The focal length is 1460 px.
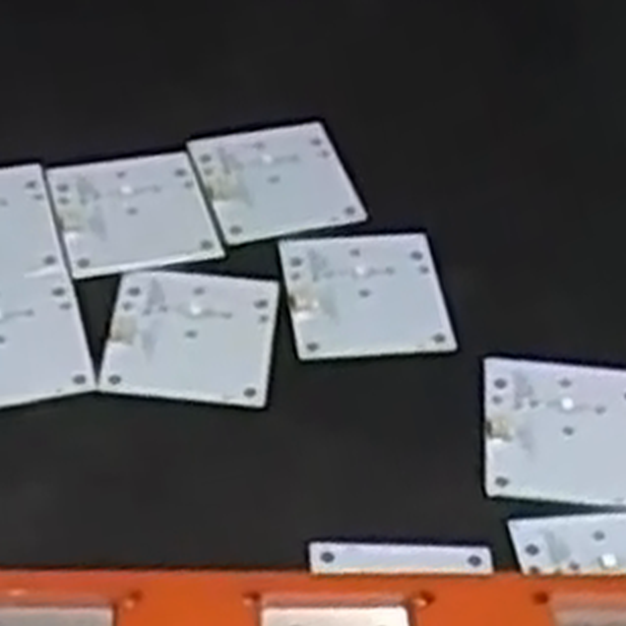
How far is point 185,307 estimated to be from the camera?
1.331ft

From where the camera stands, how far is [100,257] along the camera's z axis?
41.9 centimetres

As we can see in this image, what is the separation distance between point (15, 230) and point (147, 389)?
0.230 feet

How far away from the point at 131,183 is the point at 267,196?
0.135 feet

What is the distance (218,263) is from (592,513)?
0.13 m

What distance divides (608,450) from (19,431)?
15.2 cm

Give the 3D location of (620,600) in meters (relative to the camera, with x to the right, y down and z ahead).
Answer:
(0.064, 0.060, 0.305)

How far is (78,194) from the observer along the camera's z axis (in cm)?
43.5

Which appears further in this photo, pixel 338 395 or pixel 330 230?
pixel 330 230

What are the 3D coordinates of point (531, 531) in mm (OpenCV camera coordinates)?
(55, 55, 364)

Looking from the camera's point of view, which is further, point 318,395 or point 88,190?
point 88,190

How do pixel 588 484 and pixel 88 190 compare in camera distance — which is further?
pixel 88 190

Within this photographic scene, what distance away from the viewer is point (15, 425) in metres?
0.38

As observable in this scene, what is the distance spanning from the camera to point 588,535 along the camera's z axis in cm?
36.4

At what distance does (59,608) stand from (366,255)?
0.535ft

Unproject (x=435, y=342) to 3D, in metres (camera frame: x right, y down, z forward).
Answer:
(0.034, 0.008, 0.404)

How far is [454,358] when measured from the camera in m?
0.40

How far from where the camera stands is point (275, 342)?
1.317 ft

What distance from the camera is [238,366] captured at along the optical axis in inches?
15.44

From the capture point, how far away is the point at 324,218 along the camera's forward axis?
435 mm

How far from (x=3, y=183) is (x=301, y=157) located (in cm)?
9.0
